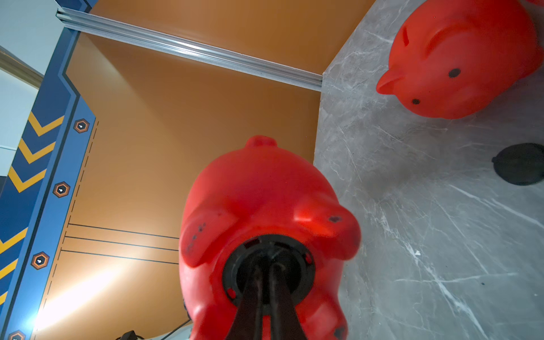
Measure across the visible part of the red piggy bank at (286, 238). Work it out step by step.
Actual span ~ 7.0 cm
Opposite edges: (180, 238), (361, 238)
Span in the image = 361 - 180 = 181 px
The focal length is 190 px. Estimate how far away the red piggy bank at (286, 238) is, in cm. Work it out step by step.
Distance from the camera = focal length * actual span / span in the image = 190 * 7.0 / 181 = 7.3 cm
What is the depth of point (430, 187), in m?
0.249
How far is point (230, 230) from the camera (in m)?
0.074
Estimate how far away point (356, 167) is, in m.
0.414
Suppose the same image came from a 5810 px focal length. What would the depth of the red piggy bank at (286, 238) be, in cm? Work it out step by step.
Distance from the camera = focal length * actual span / span in the image = 5810 * 7.0 / 181 = 224.7 cm
